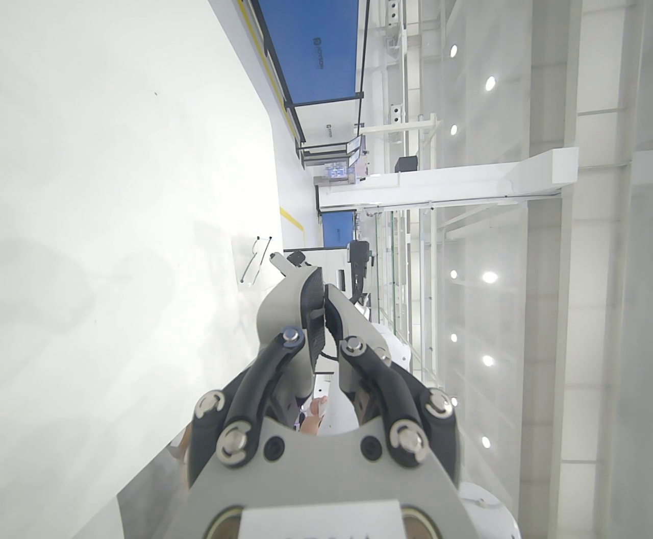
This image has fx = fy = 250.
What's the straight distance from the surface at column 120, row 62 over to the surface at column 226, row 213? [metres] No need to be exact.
0.21 metres.
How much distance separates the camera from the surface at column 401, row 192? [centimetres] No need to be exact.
288 centimetres.
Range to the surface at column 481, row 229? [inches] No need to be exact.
124 inches.
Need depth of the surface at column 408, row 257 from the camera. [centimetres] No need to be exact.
467 centimetres.
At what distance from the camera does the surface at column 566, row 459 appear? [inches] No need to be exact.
73 inches.
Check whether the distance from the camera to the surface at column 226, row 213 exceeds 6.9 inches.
Yes.
